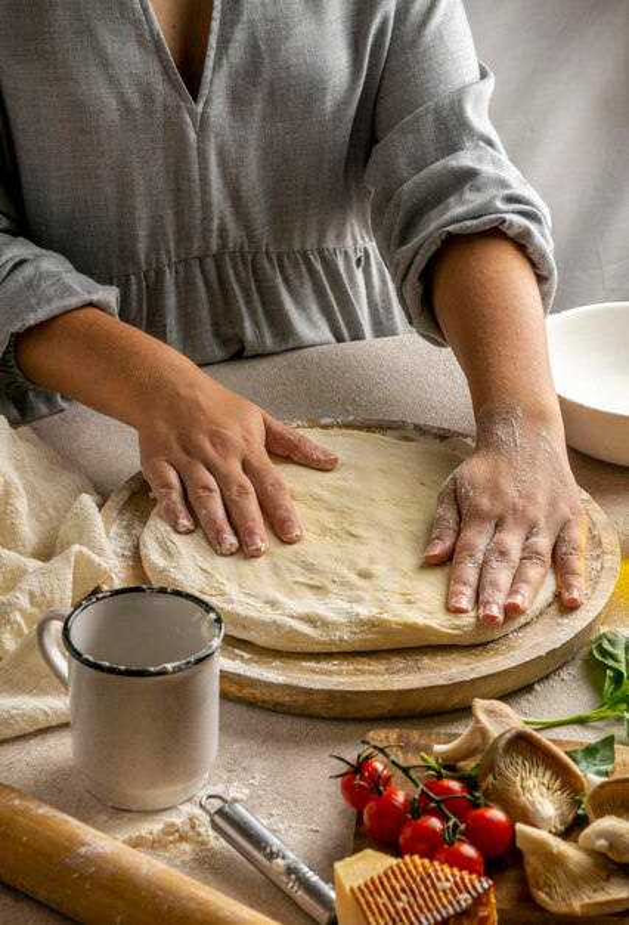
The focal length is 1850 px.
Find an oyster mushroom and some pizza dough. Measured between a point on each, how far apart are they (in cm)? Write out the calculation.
Oyster mushroom: at (530, 780), depth ≈ 89.6 cm
Pizza dough: at (338, 559), depth ≈ 110.6 cm
Gap across the image ≈ 13.2 cm
Depth gap = 110.6 - 89.6 = 21.0 cm
Straight-line distance = sqrt(gap across the image^2 + depth gap^2) = sqrt(13.2^2 + 21.0^2) = 24.8 cm
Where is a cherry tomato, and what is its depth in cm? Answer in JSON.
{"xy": [387, 814], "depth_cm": 88.8}
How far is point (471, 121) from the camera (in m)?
1.309
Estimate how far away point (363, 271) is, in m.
1.491
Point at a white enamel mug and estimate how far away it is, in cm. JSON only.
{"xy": [141, 692], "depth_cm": 88.0}
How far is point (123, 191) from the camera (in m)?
1.316
